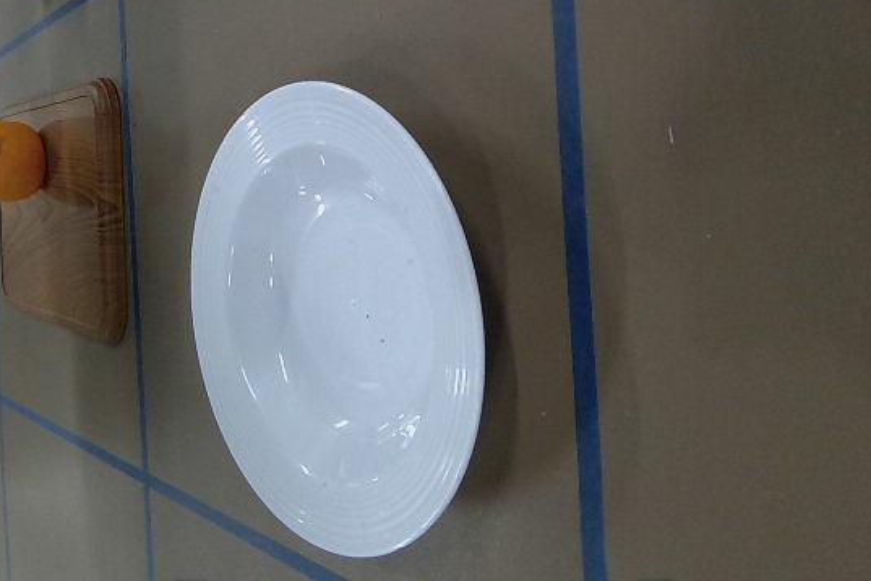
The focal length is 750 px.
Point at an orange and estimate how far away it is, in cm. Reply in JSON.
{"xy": [7, 166], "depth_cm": 67.0}
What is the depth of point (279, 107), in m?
0.377
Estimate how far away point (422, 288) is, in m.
0.342
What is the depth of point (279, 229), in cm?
41.1
